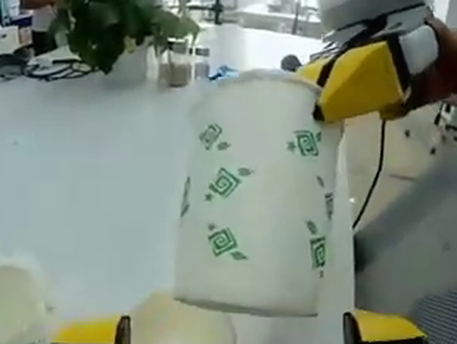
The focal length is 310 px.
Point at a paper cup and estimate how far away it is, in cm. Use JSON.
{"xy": [258, 201], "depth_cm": 10.0}
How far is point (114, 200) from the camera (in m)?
0.404
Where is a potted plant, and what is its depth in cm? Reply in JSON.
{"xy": [106, 22], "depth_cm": 60.5}
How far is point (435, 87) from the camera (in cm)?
21.7
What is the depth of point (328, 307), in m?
0.294
